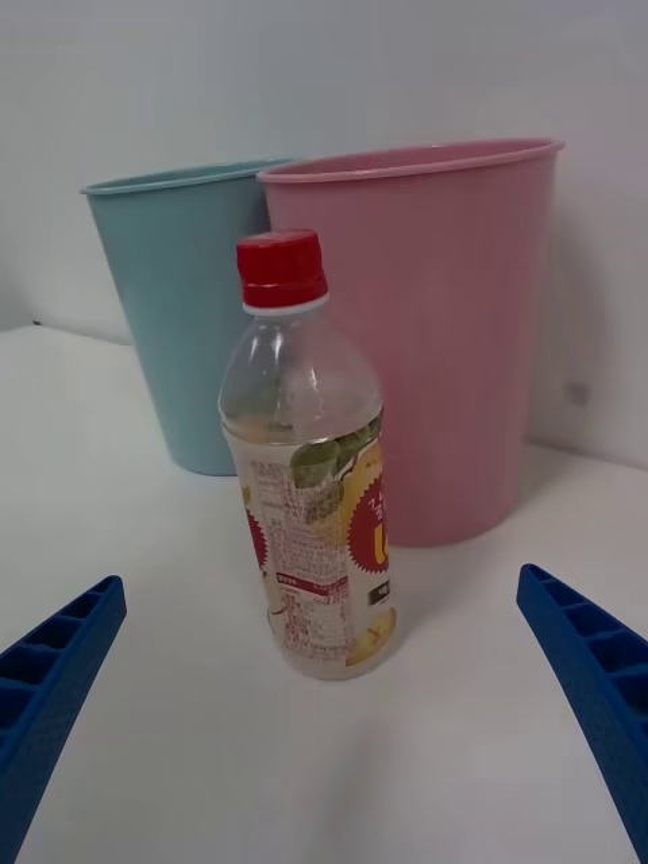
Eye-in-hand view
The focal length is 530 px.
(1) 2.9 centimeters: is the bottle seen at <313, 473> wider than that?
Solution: yes
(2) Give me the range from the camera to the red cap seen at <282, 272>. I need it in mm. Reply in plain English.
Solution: From the lens, the red cap seen at <282, 272> is about 181 millimeters away.
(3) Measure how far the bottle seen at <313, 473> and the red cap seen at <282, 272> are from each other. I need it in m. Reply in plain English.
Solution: In the real scene, the bottle seen at <313, 473> and the red cap seen at <282, 272> are separated by 0.074 meters, point to point.
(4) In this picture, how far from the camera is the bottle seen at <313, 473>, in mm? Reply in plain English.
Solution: From where the picture was taken, the bottle seen at <313, 473> is about 203 millimeters away.
